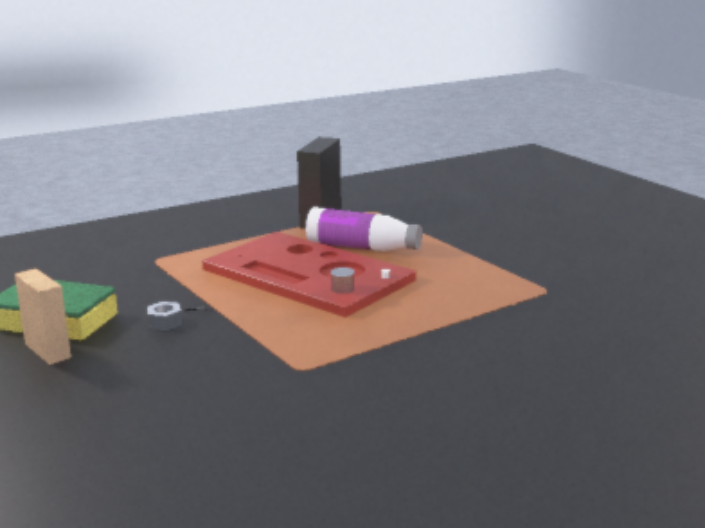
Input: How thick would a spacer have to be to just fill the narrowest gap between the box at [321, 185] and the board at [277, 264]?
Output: 0.050 m.
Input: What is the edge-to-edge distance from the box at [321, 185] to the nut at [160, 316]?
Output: 0.293 m.
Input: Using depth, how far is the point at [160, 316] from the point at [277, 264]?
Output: 0.179 m.
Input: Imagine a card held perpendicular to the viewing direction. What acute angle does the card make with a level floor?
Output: 68 deg.
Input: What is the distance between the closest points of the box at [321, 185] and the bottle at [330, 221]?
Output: 0.018 m.
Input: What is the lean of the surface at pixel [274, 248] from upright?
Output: 90 deg.
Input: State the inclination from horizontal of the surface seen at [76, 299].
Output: 0 deg.
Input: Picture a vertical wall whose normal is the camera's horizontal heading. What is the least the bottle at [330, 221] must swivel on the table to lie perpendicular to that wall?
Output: 68 deg.
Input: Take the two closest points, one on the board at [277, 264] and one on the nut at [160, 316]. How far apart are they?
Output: 0.104 m.
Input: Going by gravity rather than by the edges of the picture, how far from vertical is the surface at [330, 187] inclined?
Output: 0 deg.
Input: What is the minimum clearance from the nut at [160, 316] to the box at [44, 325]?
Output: 0.088 m.
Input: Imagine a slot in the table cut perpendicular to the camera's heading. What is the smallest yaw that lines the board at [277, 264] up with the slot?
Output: 39 deg.
